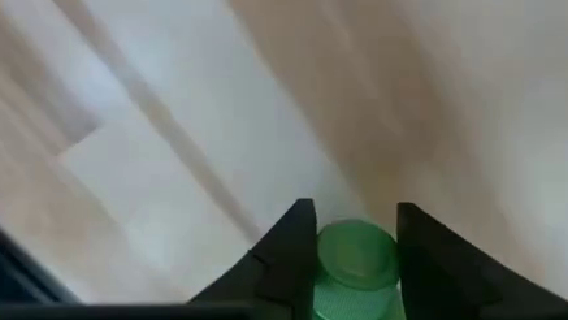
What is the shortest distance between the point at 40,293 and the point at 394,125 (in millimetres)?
171

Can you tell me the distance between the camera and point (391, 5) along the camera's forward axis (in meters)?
0.093

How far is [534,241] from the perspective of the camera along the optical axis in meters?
0.112

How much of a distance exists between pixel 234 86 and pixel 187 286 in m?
0.087

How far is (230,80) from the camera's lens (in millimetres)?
114

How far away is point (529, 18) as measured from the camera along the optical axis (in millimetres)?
86

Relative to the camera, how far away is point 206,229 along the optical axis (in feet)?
0.480

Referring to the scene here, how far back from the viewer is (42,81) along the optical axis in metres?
0.134

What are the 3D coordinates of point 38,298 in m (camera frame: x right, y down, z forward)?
(-0.106, 0.060, 0.192)

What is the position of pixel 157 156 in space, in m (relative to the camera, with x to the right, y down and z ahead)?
(-0.039, -0.001, 0.136)

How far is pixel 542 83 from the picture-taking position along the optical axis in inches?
3.60

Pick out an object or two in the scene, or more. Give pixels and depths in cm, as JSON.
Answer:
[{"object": "small green bottle", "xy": [354, 289], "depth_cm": 9.0}]

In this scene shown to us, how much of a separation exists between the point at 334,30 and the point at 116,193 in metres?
0.095

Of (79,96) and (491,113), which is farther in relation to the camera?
(79,96)

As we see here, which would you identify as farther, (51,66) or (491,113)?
(51,66)

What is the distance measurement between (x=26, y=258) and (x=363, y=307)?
15.5 centimetres

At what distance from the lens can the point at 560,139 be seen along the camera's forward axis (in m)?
0.097

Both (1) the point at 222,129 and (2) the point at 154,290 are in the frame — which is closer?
(1) the point at 222,129
